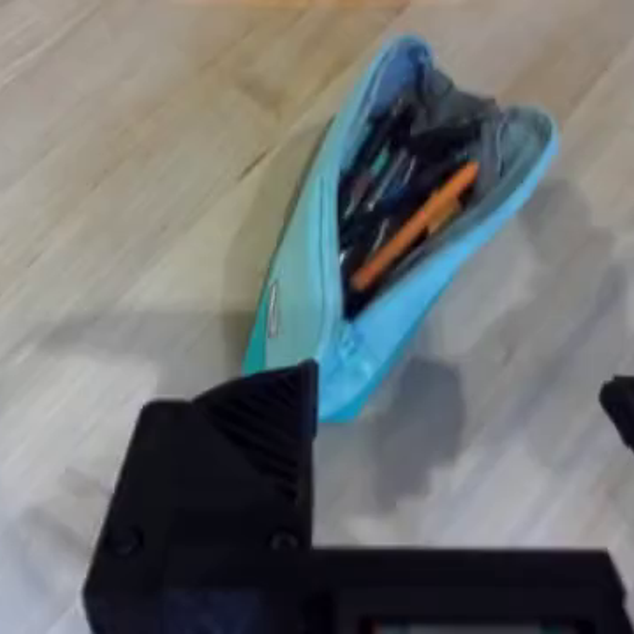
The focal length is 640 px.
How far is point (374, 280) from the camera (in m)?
0.37
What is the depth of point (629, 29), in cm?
48.5
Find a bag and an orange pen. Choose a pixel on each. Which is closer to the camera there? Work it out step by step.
Bag: pixel (303, 328), depth ≈ 33.3 cm
Orange pen: pixel (428, 217), depth ≈ 38.6 cm
Comparison: 33.3 < 38.6
Answer: bag
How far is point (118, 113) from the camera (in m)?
0.40
